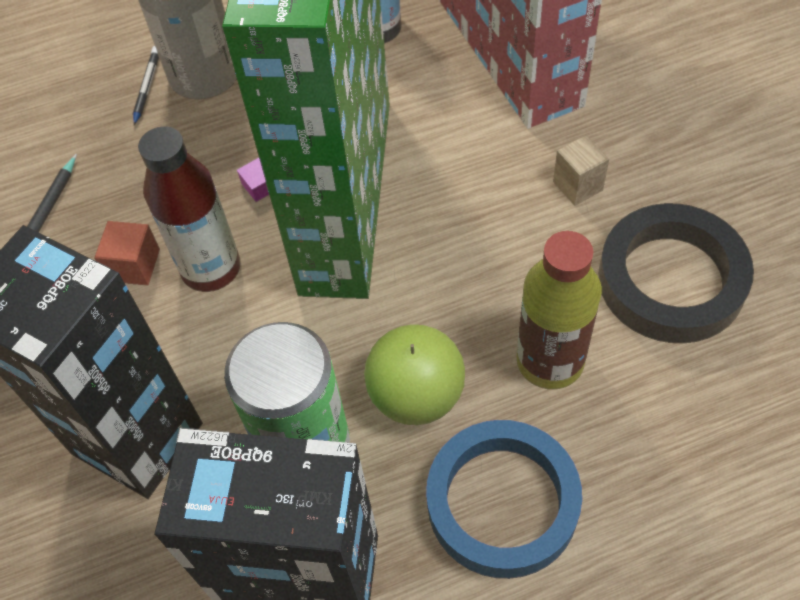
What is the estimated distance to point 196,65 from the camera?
2.737 ft

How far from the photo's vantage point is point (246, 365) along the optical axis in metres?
0.594

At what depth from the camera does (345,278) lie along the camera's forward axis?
73.2 centimetres

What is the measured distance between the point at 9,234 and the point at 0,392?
147 mm

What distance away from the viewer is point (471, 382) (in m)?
0.715

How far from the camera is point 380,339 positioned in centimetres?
67.8

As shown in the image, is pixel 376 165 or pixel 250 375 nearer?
pixel 250 375

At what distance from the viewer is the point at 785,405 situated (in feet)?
2.271

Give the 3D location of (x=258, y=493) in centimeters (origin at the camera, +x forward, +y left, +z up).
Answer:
(50.9, 7.4, -10.1)

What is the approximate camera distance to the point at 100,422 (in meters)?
0.583

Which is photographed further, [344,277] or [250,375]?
[344,277]

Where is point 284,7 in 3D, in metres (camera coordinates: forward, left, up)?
(0.525, 0.062, 0.158)

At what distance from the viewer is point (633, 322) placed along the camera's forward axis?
0.721 meters

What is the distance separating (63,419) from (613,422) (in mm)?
371

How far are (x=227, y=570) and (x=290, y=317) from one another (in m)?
0.247

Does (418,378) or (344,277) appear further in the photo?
(344,277)

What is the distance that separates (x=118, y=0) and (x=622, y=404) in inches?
24.38

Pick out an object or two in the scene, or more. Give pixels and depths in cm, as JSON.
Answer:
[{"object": "bottle", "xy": [558, 312], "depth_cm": 62.0}, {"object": "block", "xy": [129, 251], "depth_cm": 74.8}]
